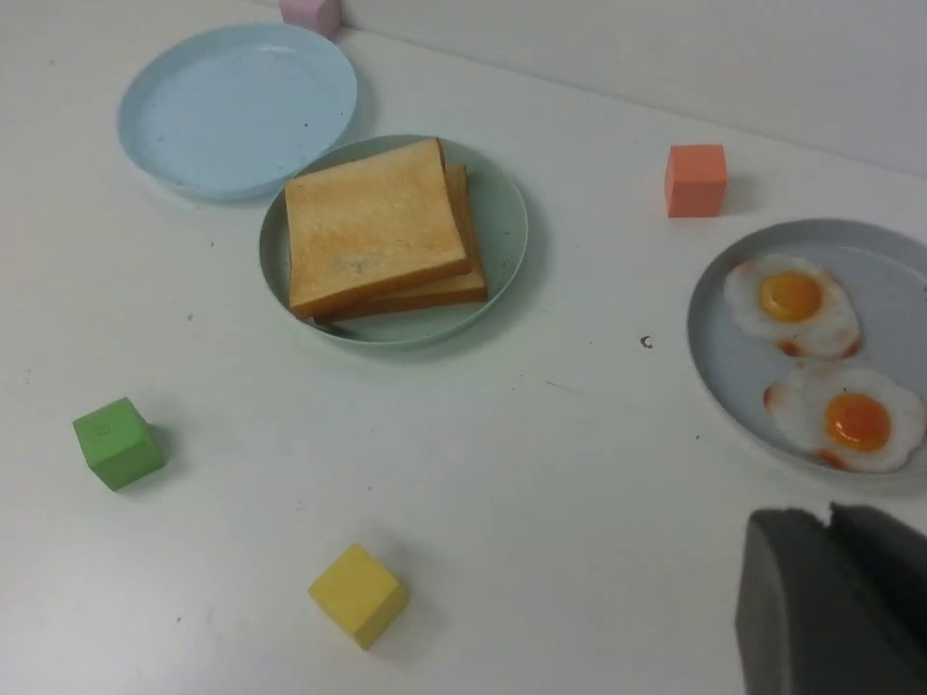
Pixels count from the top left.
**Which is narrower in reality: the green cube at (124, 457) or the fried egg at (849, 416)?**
the green cube

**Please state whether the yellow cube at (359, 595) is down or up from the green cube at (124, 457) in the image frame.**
down

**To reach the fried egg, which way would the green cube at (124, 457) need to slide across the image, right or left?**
right

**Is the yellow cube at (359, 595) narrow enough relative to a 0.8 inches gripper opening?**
nope

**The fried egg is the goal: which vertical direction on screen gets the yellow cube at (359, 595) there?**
up

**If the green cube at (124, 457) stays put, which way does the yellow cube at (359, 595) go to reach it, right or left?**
left

